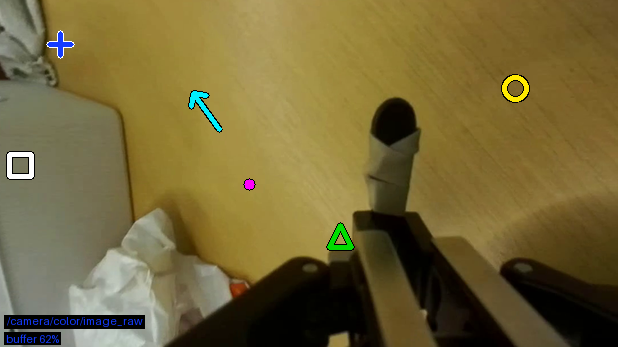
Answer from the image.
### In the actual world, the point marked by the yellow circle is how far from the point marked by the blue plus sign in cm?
57.9 cm

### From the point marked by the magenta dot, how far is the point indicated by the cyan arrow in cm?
11.2 cm

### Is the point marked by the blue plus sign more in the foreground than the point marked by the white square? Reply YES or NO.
NO

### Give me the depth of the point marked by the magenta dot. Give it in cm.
41.0 cm

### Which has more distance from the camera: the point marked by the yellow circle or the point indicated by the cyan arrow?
the point indicated by the cyan arrow

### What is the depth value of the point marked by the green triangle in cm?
35.4 cm

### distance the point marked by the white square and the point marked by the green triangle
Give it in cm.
33.7 cm

